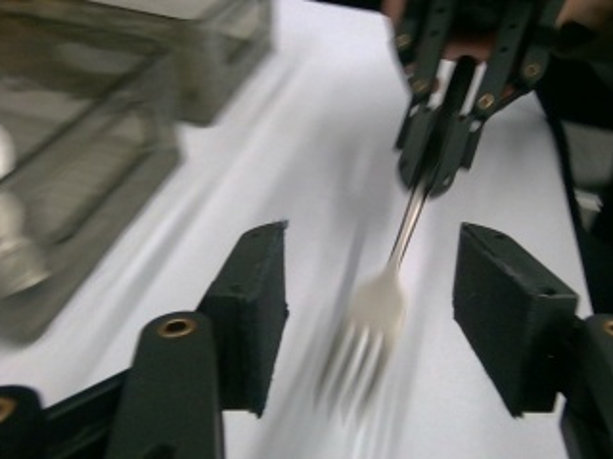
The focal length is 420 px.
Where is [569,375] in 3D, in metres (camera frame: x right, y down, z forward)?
(0.045, 0.025, 0.068)

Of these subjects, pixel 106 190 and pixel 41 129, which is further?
pixel 41 129

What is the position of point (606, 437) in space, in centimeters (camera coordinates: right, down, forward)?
(4.4, 3.1, 5.8)

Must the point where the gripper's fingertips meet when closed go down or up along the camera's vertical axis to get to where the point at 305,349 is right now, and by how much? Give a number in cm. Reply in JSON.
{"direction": "down", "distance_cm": 5.0}

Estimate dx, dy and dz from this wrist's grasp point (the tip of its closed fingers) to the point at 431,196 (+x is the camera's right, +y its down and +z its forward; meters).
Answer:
(0.040, -0.023, 0.075)

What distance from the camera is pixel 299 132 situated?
0.32 meters

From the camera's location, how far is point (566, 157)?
0.32 meters

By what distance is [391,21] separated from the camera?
196 mm

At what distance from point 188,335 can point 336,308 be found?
0.15m

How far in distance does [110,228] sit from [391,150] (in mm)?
197

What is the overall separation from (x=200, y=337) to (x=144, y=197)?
0.20m

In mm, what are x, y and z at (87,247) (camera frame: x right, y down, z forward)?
(-108, 9, 213)

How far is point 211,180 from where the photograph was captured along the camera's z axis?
0.904ft

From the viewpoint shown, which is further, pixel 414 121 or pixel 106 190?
pixel 106 190

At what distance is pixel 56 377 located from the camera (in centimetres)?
18.7

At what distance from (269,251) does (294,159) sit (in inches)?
8.36

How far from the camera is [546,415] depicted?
18.4 centimetres

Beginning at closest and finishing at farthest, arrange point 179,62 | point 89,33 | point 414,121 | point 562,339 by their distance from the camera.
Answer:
point 562,339
point 414,121
point 89,33
point 179,62

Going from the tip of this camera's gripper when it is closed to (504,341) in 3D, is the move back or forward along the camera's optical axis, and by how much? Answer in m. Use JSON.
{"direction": "back", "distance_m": 0.036}

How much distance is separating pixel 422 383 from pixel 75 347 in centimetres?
16.1

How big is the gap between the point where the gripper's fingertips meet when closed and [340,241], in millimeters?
135

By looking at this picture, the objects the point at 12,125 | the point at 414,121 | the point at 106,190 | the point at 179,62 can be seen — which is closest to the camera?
the point at 414,121

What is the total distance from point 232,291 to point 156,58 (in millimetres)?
193

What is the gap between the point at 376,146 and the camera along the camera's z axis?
0.31 metres

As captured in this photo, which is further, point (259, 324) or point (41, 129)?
point (41, 129)

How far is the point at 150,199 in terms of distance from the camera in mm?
259

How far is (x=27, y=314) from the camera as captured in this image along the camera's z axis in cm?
18.7
